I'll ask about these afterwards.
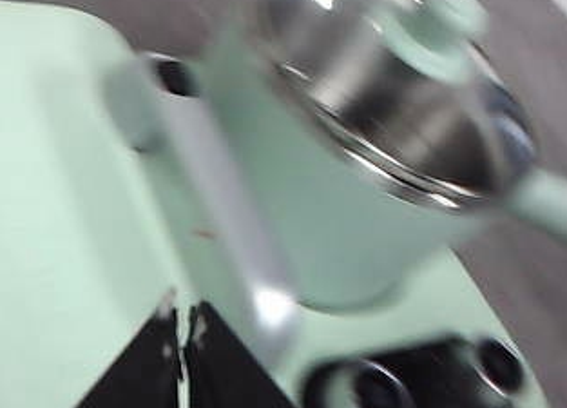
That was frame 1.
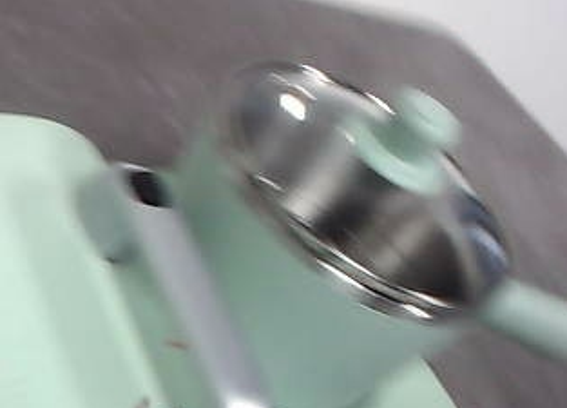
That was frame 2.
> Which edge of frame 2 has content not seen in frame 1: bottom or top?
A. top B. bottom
A. top
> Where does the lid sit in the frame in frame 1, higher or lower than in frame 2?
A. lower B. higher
B. higher
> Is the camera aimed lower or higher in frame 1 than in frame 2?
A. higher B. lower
B. lower
